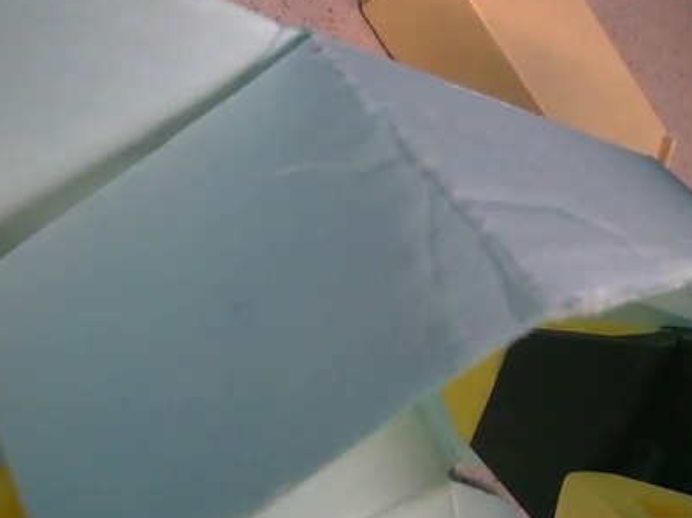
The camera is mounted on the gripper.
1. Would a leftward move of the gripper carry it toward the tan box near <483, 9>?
No
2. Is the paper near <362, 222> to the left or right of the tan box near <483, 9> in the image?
Left
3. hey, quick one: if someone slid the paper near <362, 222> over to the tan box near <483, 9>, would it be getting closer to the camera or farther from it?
Farther
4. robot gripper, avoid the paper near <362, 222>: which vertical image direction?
Down
